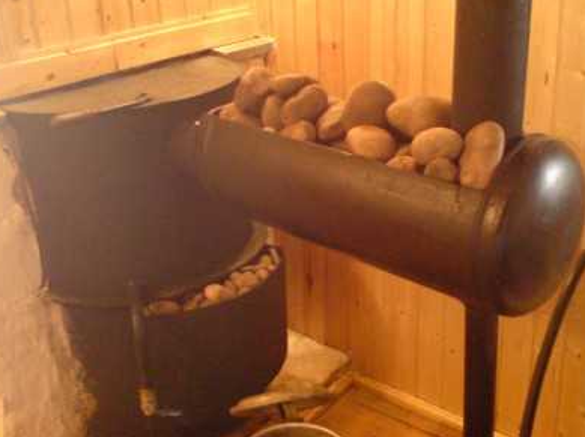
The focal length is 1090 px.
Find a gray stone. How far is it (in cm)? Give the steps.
Location: (481, 155)
Edges: (471, 186), (492, 122)
Span in the image = sqrt((492 - 471)^2 + (186 - 122)^2) = 67 px
Real span ≈ 11.7 cm
Distance from the camera = focal length * real span / span in the image = 1090 * 11.7 / 67 = 190.3 cm
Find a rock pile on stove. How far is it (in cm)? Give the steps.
Location: (370, 125)
Edges: (235, 92), (500, 158)
Span in the image = sqrt((500 - 235)^2 + (158 - 92)^2) = 273 px
Real span ≈ 52.4 cm
Distance from the camera = focal length * real span / span in the image = 1090 * 52.4 / 273 = 209.2 cm
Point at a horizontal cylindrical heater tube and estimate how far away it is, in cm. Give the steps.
Location: (406, 210)
Edges: (175, 150), (575, 247)
Span in the image = sqrt((575 - 175)^2 + (247 - 150)^2) = 412 px
Real span ≈ 71.4 cm
Distance from the camera = focal length * real span / span in the image = 1090 * 71.4 / 412 = 188.9 cm
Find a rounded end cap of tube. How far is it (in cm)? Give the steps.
Location: (530, 224)
Edges: (507, 314), (552, 138)
Span in the image = sqrt((552 - 507)^2 + (314 - 138)^2) = 182 px
Real span ≈ 30.6 cm
Distance from the camera = focal length * real span / span in the image = 1090 * 30.6 / 182 = 183.3 cm
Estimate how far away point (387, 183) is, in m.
1.91
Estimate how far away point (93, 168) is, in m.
2.26
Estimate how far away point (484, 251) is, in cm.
179.3
